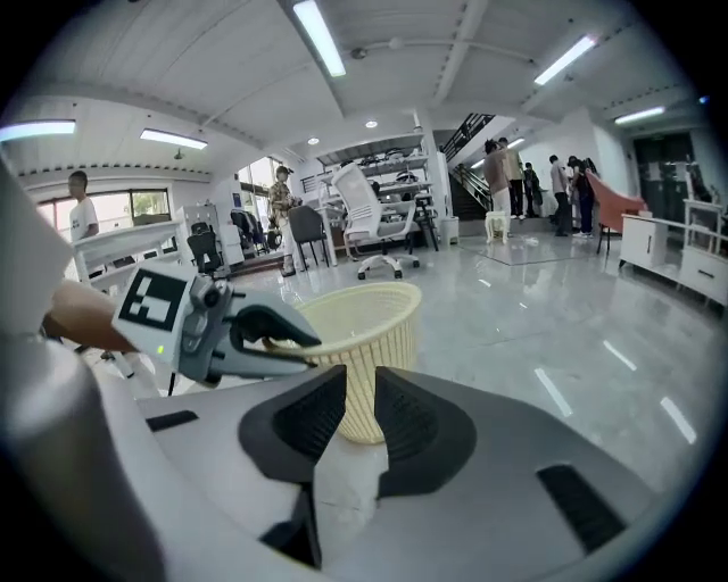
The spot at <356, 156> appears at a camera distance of 275.4cm.
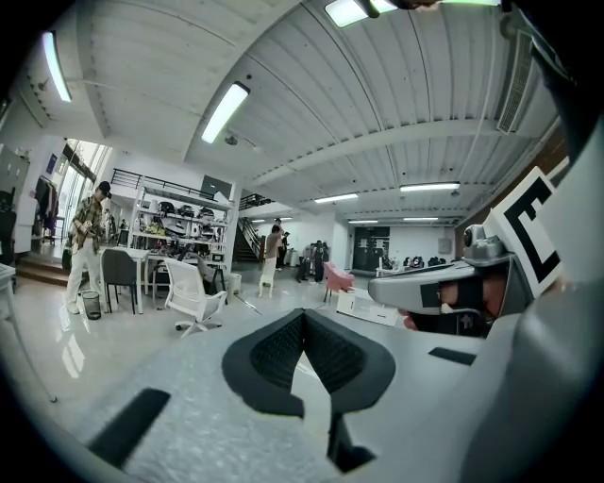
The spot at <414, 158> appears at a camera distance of 199.6cm.
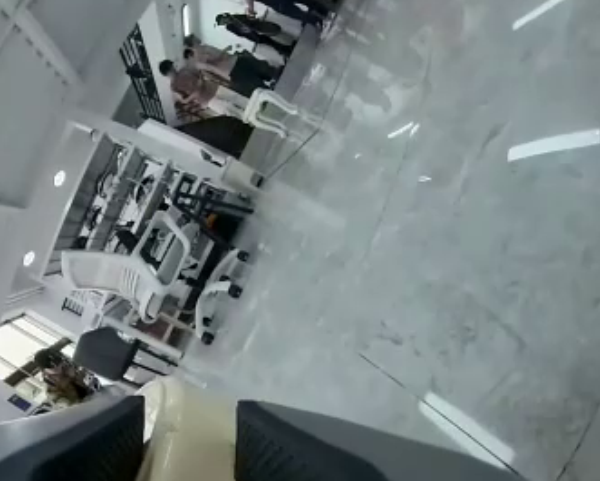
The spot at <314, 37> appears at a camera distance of 383.3cm.
